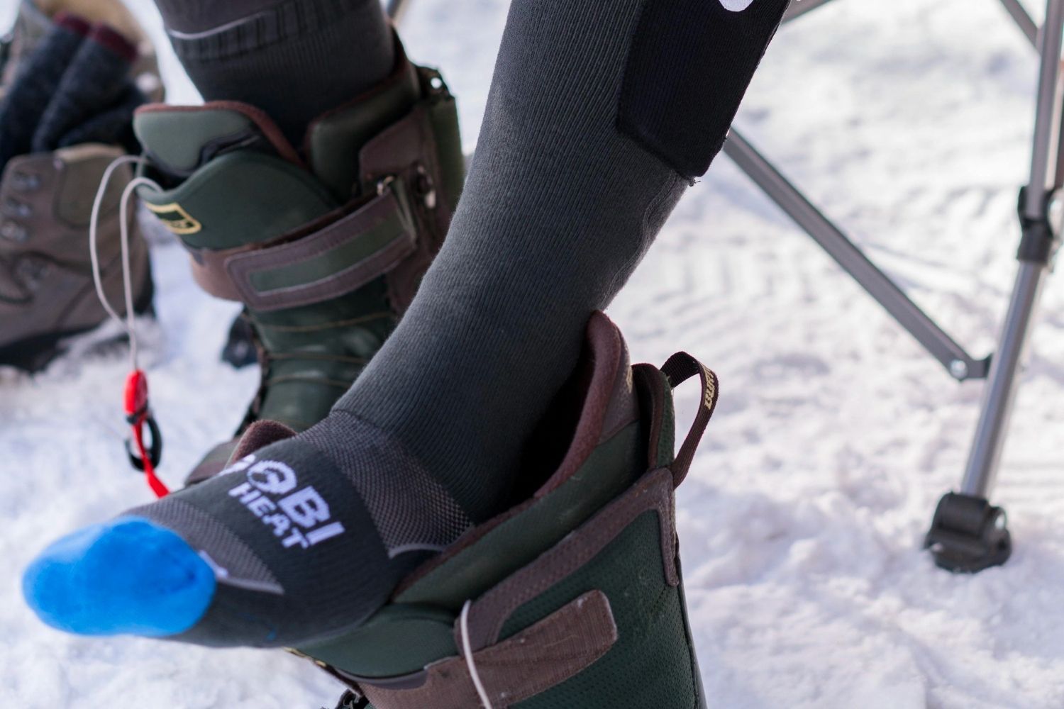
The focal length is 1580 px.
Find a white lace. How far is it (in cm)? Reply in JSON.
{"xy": [125, 244], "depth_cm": 108.8}
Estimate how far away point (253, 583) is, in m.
0.69
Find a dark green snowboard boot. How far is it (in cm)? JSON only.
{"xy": [310, 225], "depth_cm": 101.7}
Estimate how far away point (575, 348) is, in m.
0.79
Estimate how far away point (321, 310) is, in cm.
105.9
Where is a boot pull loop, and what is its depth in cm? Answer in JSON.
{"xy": [706, 407], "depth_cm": 80.8}
